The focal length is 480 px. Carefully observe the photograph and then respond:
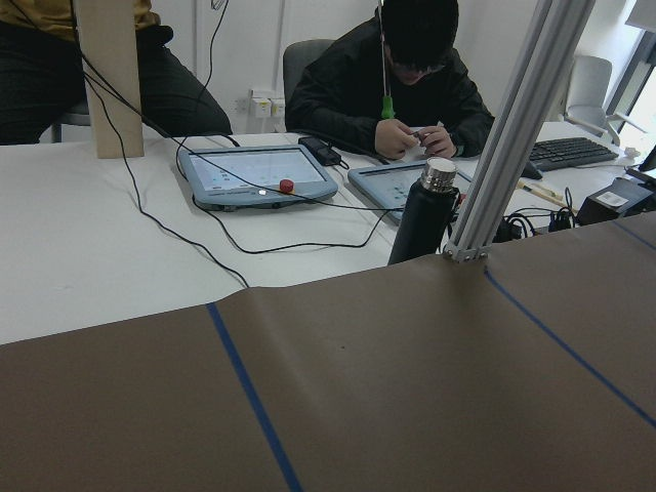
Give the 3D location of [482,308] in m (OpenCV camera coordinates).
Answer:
(0.207, 0.080, 0.643)

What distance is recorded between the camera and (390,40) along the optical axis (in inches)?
47.99

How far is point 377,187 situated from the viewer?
104.9 cm

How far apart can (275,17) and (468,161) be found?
4.810 ft

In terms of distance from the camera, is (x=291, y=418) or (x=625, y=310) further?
(x=625, y=310)

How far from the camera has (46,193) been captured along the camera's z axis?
2.867ft

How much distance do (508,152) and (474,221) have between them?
0.107 m

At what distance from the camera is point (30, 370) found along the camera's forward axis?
0.454 m

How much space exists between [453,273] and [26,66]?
114.0 cm

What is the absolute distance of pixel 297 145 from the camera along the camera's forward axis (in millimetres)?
1140

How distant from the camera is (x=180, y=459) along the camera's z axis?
409 mm

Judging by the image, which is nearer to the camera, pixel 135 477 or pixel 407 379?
pixel 135 477

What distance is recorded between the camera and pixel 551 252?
0.793 meters

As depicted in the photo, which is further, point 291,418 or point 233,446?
point 291,418

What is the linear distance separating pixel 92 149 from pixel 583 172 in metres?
1.317

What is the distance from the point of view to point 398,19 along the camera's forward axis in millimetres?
1187

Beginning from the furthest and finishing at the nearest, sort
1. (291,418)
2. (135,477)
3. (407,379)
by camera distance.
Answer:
(407,379) → (291,418) → (135,477)

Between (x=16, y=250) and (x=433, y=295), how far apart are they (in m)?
0.635

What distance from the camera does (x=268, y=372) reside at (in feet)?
1.634

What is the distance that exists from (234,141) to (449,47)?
0.595m

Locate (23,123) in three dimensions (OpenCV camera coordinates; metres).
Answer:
(-0.678, -0.278, 1.054)

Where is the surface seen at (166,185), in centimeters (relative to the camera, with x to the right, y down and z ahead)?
(-32.8, -12.9, 96.7)

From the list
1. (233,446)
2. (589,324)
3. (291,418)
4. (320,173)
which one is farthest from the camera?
(320,173)
